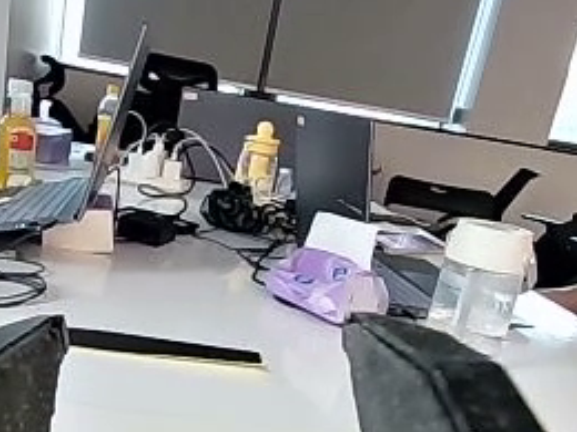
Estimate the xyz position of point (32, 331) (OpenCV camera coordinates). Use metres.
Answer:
(-0.035, 0.016, 0.087)

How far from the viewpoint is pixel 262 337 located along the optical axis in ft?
2.267

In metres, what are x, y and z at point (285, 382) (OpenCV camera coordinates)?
(-0.003, 0.148, 0.592)

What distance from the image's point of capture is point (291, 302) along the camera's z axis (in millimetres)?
797

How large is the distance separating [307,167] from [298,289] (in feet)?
0.909

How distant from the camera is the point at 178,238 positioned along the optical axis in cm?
104.7

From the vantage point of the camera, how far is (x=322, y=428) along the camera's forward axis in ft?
1.706

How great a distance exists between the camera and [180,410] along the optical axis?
19.29 inches

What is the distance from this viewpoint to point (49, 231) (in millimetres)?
844

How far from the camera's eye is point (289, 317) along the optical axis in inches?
30.27

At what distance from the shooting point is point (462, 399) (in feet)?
0.228

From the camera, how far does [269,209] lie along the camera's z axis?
1.219 meters

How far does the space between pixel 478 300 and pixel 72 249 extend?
494 mm

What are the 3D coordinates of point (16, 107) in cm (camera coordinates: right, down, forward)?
(-44.4, -18.0, 107.4)

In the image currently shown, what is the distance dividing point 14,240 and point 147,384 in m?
0.407
